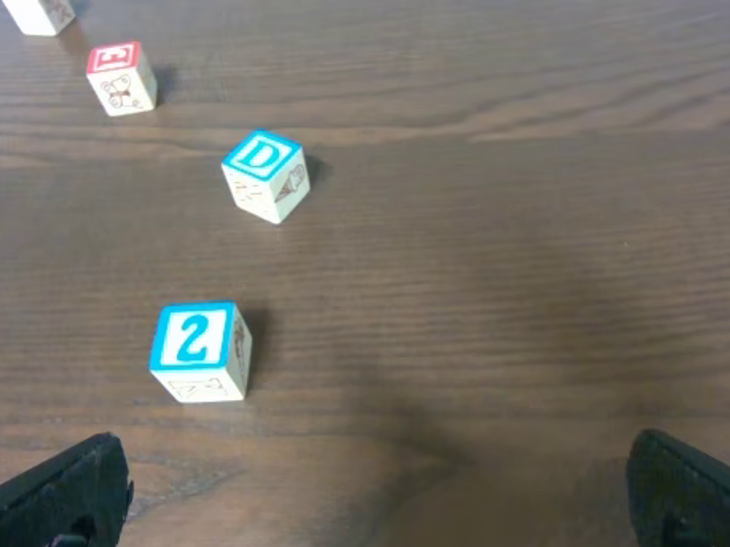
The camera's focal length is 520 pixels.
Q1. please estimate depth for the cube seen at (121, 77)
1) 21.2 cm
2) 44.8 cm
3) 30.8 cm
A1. 3

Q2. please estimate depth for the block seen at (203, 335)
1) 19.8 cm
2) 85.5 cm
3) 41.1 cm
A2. 1

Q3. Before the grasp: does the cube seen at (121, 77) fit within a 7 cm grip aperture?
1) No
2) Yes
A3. 2

